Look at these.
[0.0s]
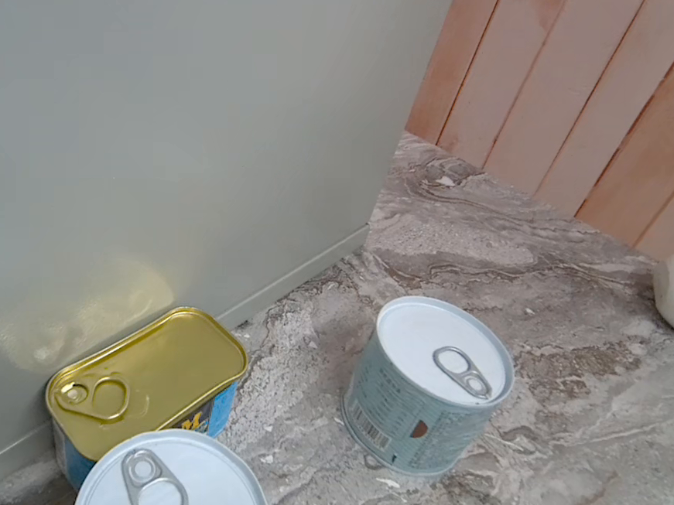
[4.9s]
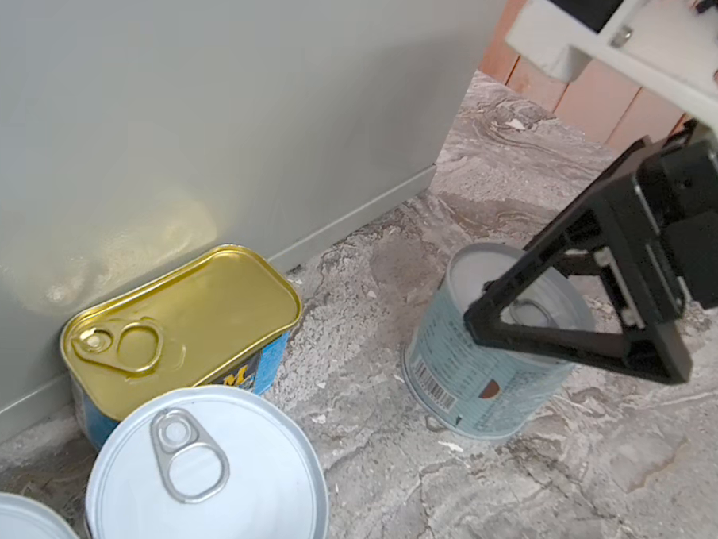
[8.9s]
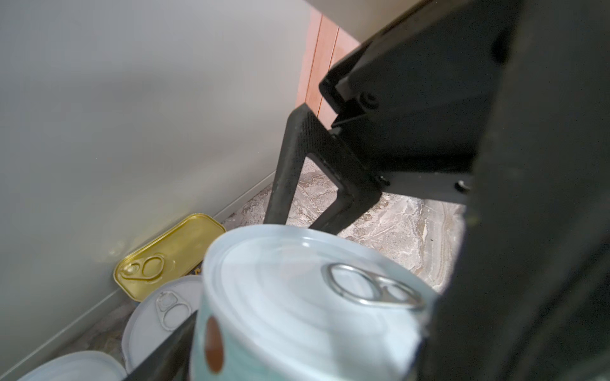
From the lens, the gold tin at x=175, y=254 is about 217 millimetres away.
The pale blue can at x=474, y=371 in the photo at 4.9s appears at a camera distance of 260 millimetres.
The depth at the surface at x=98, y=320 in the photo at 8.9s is 202 millimetres.
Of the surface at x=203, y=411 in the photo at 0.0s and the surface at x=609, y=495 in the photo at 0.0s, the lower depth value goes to the surface at x=203, y=411 in the photo at 0.0s.
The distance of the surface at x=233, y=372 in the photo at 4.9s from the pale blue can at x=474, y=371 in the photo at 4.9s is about 114 millimetres.
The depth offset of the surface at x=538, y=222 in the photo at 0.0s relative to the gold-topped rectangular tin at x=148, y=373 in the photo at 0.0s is 356 millimetres.
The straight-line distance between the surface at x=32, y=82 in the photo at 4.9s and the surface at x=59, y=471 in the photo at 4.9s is 149 millimetres.
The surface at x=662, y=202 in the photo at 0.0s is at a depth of 664 millimetres.
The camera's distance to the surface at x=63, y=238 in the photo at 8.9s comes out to 151 millimetres.
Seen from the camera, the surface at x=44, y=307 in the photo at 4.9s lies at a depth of 186 millimetres.
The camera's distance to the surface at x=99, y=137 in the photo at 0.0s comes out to 182 millimetres.
